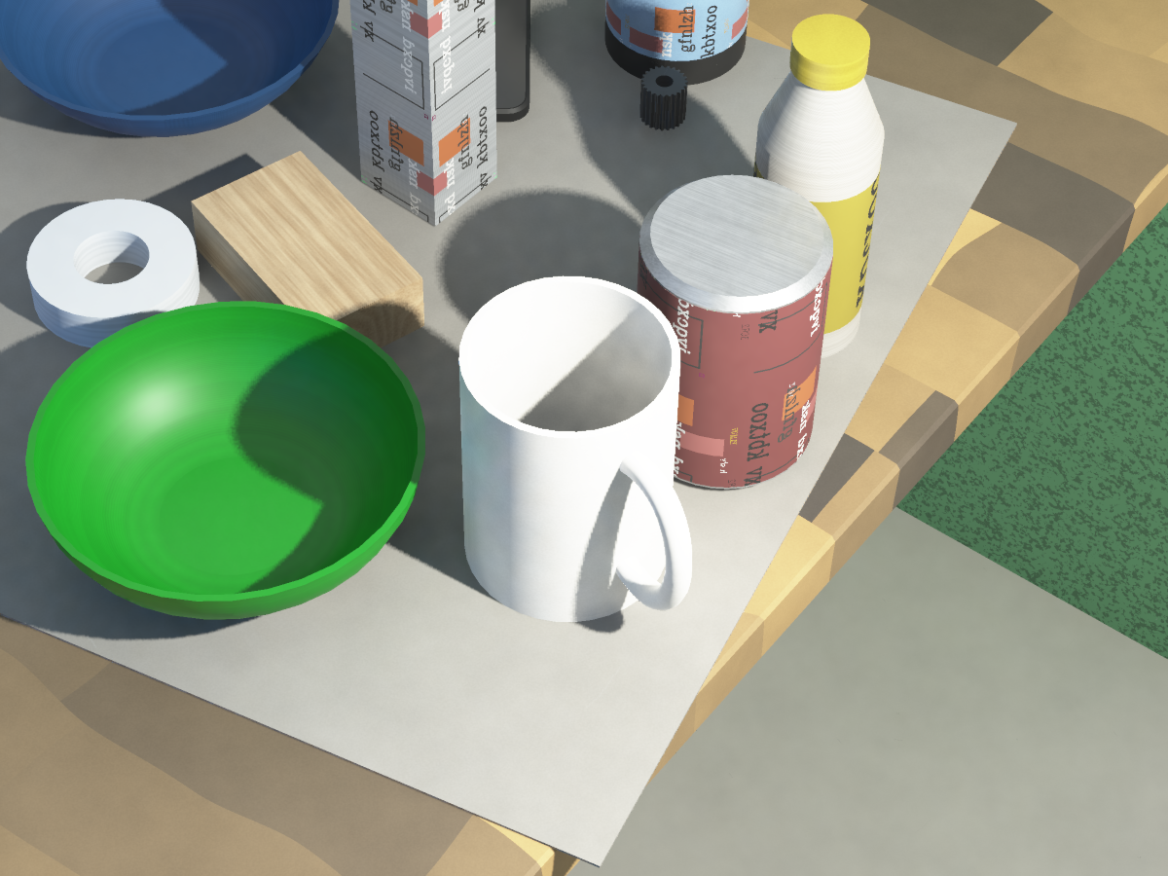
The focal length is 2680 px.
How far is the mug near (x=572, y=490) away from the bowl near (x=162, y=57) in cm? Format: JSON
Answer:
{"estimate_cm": 38.1}
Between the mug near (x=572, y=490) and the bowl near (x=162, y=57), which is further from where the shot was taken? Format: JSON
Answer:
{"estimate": "bowl"}
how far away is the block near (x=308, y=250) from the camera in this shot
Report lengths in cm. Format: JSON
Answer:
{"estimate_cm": 112.3}
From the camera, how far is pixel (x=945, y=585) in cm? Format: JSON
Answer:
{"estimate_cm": 196.6}
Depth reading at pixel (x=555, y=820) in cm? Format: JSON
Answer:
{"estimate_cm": 97.3}
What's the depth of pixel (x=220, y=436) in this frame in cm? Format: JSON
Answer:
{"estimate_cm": 108.6}
